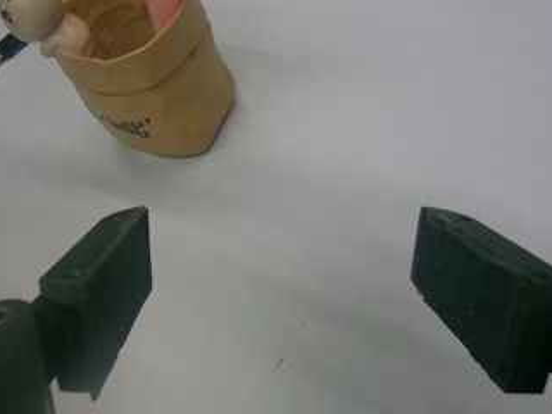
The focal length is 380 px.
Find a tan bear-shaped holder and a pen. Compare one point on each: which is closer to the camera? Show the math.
Tan bear-shaped holder: pixel (152, 81), depth ≈ 16.7 cm
Pen: pixel (2, 52), depth ≈ 32.4 cm
Comparison: 16.7 < 32.4
Closer: tan bear-shaped holder
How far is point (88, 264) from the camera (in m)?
0.070
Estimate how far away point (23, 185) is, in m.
0.248
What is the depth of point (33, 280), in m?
0.209
